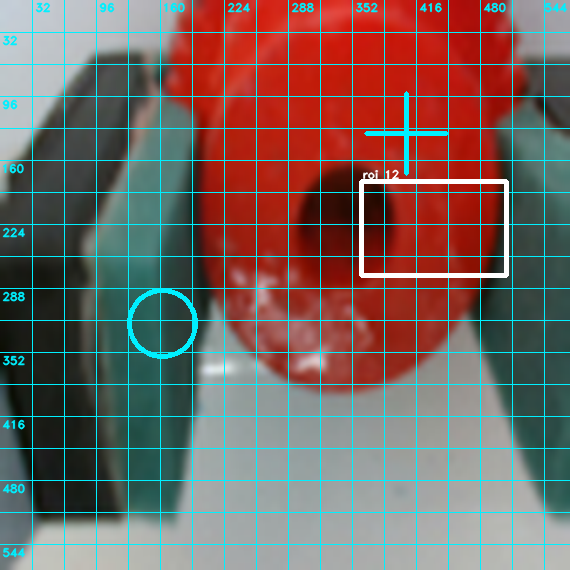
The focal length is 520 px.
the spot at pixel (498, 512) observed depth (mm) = 381
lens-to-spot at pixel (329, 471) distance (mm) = 352
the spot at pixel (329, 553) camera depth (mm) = 379
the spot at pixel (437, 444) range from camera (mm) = 352
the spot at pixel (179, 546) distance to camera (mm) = 379
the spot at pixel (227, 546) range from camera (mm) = 376
